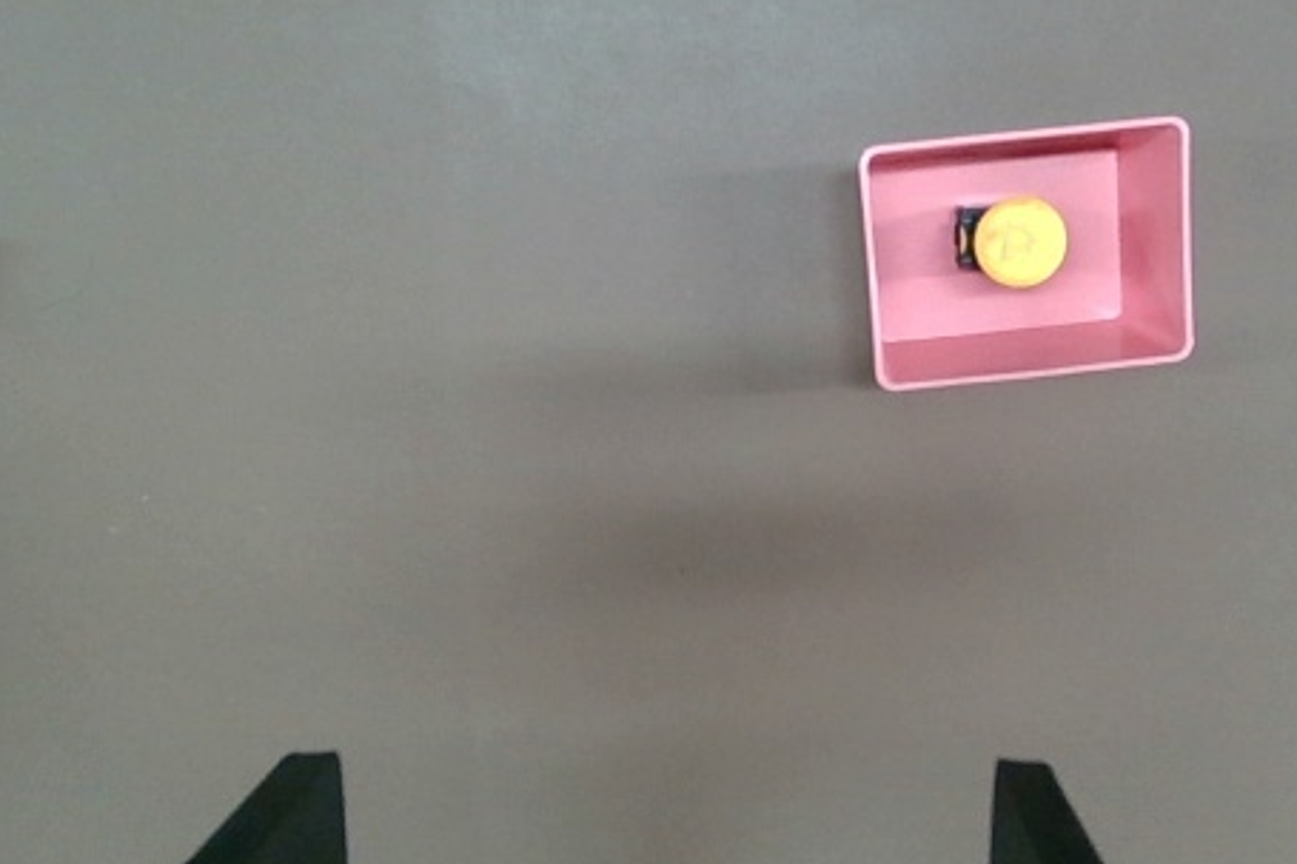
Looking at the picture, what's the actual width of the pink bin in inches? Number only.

6

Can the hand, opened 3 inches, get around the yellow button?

Yes.

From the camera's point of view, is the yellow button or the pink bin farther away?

pink bin

